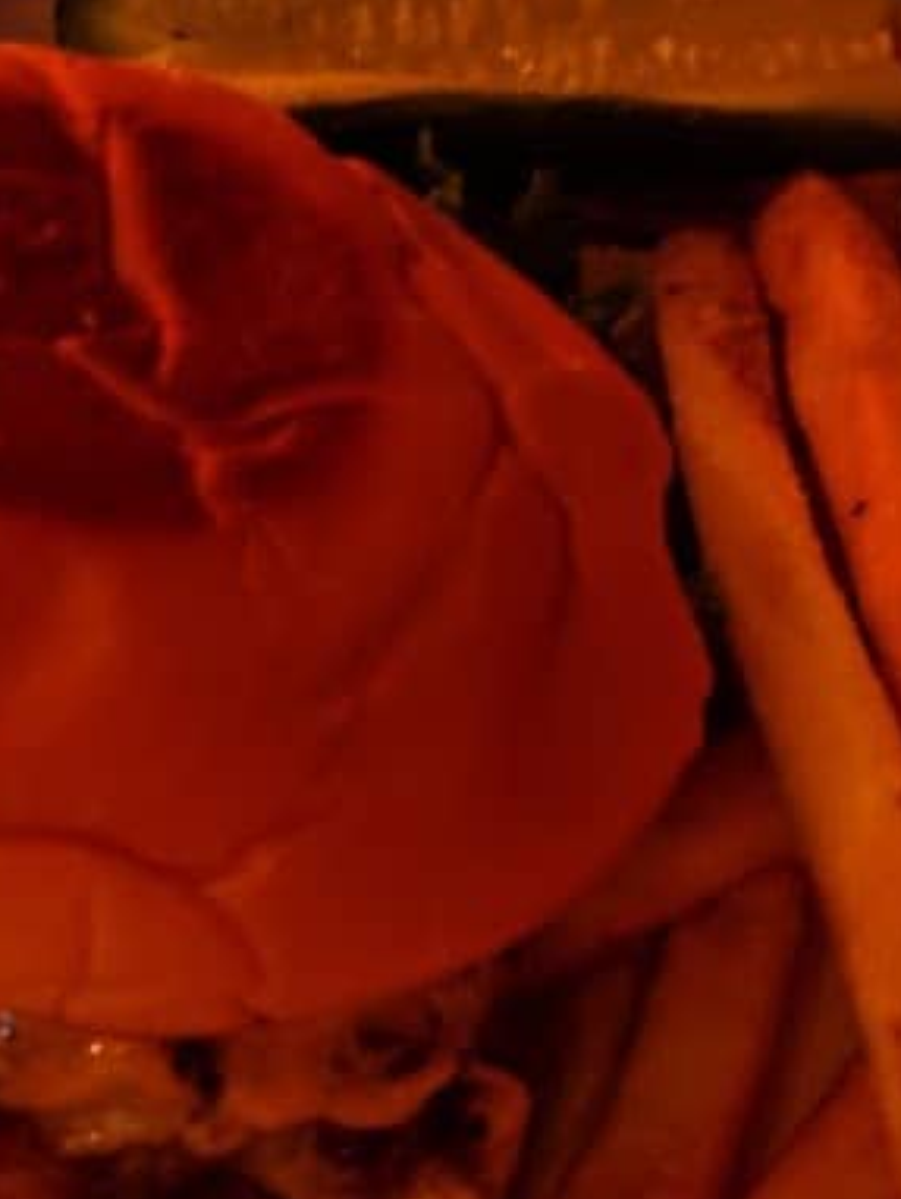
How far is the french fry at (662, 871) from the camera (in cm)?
34.9
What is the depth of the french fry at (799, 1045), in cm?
36.8
